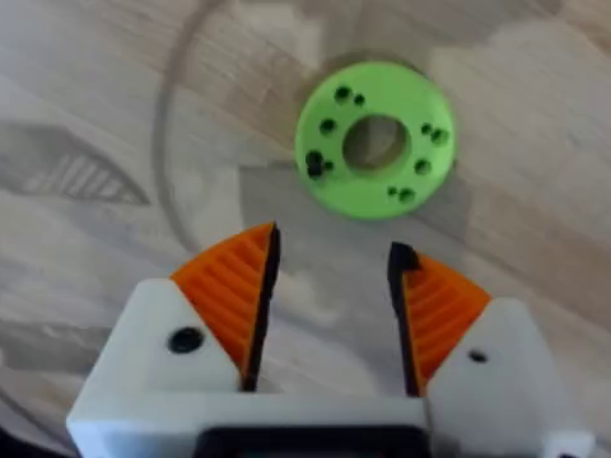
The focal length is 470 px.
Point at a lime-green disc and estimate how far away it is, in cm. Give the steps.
Position in the image: (376, 88)
Endpoints: (295, 140), (455, 140)
Size in the image = 455 - 295 = 160 px
Actual size ≈ 8.6 cm
Depth = focal length · actual size / size in the image = 470 · 8.6 / 160 = 25.3 cm
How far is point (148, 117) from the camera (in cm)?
26.3
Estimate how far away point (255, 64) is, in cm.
25.3
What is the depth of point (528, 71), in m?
0.258
